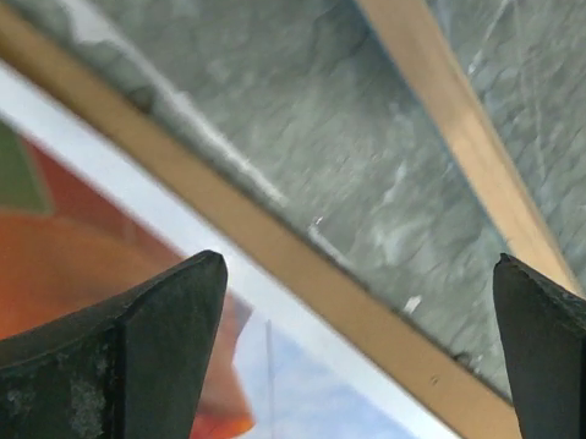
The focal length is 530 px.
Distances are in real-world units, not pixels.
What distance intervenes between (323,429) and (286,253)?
0.341 ft

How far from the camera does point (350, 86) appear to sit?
0.589ft

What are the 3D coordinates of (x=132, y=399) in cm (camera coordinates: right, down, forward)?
(-2.8, 3.2, 10.0)

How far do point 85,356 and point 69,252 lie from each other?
12.7 centimetres

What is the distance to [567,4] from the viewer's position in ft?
0.553

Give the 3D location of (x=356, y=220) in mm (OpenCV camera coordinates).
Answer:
(26, 0, 207)

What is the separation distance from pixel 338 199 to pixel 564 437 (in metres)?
0.127

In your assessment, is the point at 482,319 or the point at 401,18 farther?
the point at 482,319

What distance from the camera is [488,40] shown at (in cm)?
17.4

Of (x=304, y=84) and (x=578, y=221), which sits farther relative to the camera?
(x=578, y=221)

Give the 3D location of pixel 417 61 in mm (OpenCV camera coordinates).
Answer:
(43, -54, 174)

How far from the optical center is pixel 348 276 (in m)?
0.220

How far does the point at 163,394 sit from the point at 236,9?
0.371ft

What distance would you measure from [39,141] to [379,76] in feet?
0.368

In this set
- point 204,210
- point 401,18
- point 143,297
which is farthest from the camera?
point 204,210

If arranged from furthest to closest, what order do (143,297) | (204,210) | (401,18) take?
(204,210)
(401,18)
(143,297)

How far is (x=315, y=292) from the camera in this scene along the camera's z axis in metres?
0.223

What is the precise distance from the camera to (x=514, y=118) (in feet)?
0.621

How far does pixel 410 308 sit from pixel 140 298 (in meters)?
0.149

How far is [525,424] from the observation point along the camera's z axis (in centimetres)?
11.0

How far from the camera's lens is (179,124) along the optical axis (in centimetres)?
18.3

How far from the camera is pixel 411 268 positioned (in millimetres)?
221

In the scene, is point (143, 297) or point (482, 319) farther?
point (482, 319)
